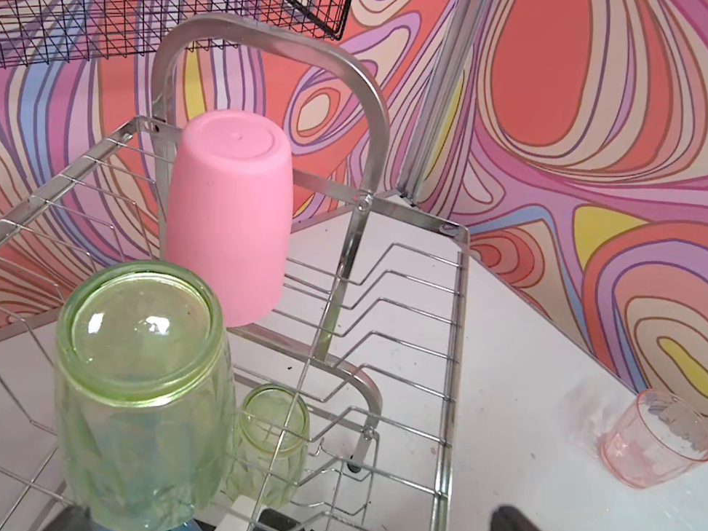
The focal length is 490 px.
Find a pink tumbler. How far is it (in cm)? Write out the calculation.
Position in the image: (228, 218)
Opposite edges: (168, 209), (291, 226)
Apparent span = sqrt((291 - 168)^2 + (226 - 209)^2) = 124 px
Actual span: about 6.9 cm
Depth = focal length * actual span / apparent span = 490 * 6.9 / 124 = 27.3 cm
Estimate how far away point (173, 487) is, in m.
0.20
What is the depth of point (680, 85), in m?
0.59
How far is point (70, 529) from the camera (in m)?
0.09
